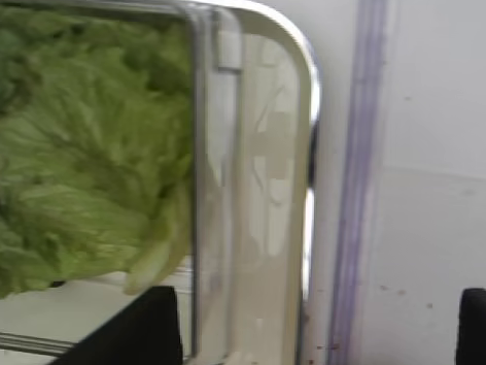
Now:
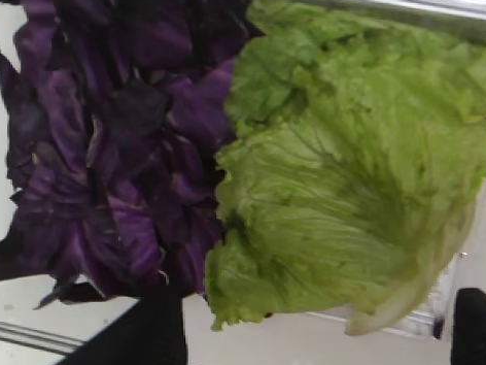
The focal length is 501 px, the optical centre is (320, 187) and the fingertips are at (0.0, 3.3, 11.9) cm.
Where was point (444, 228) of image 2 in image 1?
[176, 192]
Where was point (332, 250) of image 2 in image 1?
[90, 220]
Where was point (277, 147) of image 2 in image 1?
[12, 133]
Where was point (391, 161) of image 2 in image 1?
[96, 136]
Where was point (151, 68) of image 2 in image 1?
out of view
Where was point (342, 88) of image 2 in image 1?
[46, 76]
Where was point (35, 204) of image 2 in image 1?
out of view
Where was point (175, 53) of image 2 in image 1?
out of view
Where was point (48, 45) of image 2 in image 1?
out of view
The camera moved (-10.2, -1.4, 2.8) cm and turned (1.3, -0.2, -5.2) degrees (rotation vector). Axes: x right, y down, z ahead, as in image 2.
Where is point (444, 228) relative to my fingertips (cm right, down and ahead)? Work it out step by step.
Same point in image 1: (176, 192)
Lens distortion: small
Corrected for the turn = (176, 192) rotated by (-1.3, 0.2, 5.2) degrees = (177, 190)
Disparity in x = 177 - 444 = -267 px
Pixels from centre = 177 - 320 = -143 px
Depth = (focal length × move right - pixels from centre × move ahead) / disparity = (501 × (-10.2) - (-143) × 2.8) / (-267) = (-5110.2 - (-400.4)) / (-267) = -4709.8 / (-267) = 17.6 cm
Right of the camera = (x - centre x) × depth / focal length = (444 - 320) × 17.6 / 501 = 4.4 cm
Down from the camera = (y - centre y) × depth / focal length = (228 - 187) × 17.6 / 501 = 1.4 cm
Offset = (right, down, depth) - fingertips = (4.4, 1.4, 17.6) - (0.0, 3.3, 11.9) = (4.4, -1.9, 5.7) cm
Between the fingers? no
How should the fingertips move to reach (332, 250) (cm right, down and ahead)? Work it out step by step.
Same point in image 1: (90, 220)
Lens distortion: small
Corrected for the turn = (90, 220) rotated by (-1.3, 0.2, 5.2) degrees = (89, 210)
Disparity in x = 89 - 332 = -243 px
Pixels from centre = 89 - 320 = -231 px
Depth = (focal length × move right - pixels from centre × move ahead) / disparity = (501 × (-10.2) - (-231) × 2.8) / (-243) = (-5110.2 - (-646.8)) / (-243) = -4463.4 / (-243) = 18.4 cm
Right of the camera = (x - centre x) × depth / focal length = (332 - 320) × 18.4 / 501 = 0.4 cm
Down from the camera = (y - centre y) × depth / focal length = (250 - 187) × 18.4 / 501 = 2.3 cm
Offset = (right, down, depth) - fingertips = (0.4, 2.3, 18.4) - (0.0, 3.3, 11.9) = (0.4, -1.0, 6.5) cm
Between the fingers? no
